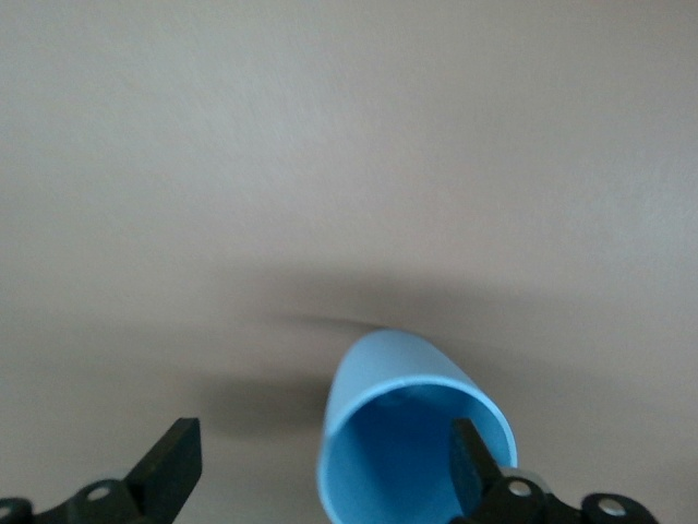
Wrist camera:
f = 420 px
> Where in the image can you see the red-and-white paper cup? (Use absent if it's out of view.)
absent
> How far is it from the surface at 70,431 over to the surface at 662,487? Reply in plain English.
Around 396mm.
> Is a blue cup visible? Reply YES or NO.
YES
